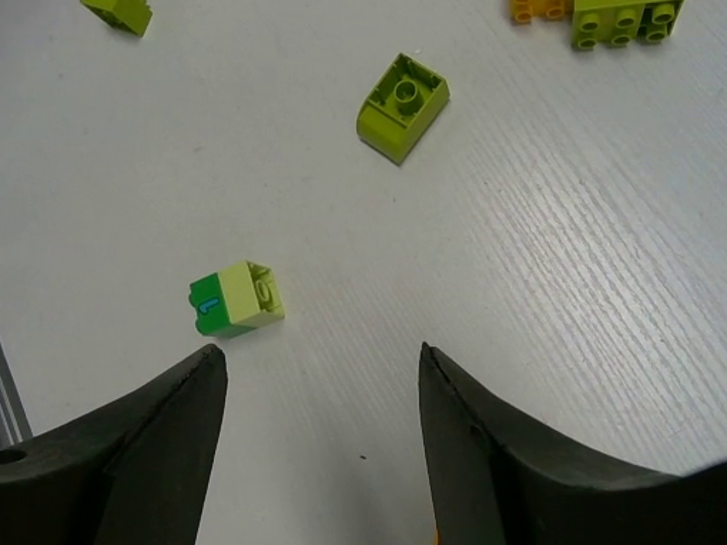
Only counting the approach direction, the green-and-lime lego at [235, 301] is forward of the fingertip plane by 4.3 in.
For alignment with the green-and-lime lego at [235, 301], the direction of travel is left.
